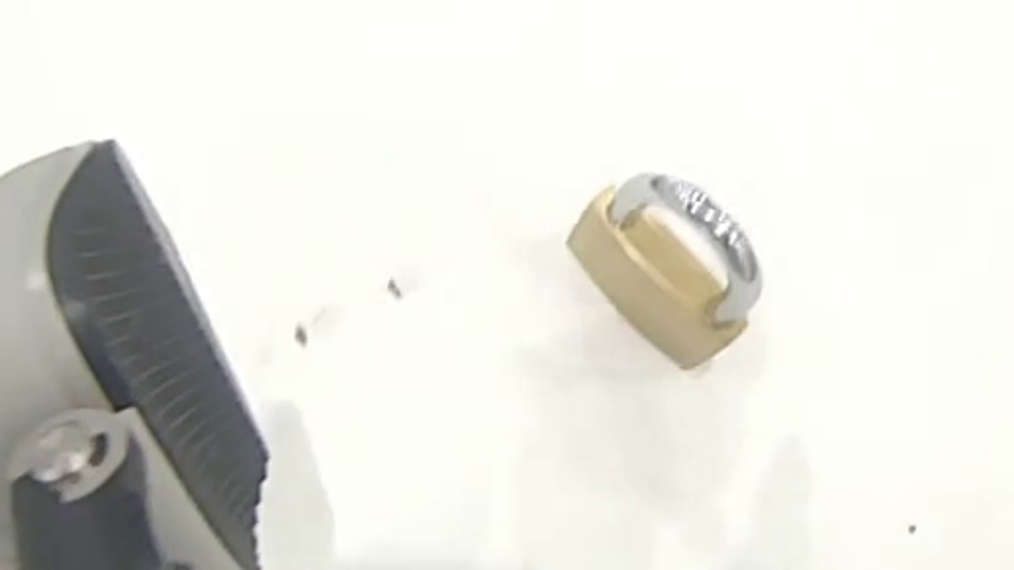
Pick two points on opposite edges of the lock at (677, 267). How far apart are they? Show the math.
Physical size ≈ 4.4 cm
Endpoints: (611, 189), (736, 337)
Apparent size = √((736 - 611)² + (337 - 189)²) = 194 px
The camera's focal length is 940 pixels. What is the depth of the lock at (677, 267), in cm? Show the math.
Depth = focal length × physical size / apparent size = 940 × 4.4 / 194 = 21.3 cm
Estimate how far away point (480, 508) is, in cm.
21.9
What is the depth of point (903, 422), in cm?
24.9
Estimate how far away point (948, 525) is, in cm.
24.1
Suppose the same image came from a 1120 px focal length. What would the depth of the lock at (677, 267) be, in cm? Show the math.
Depth = focal length × physical size / apparent size = 1120 × 4.4 / 194 = 25.4 cm
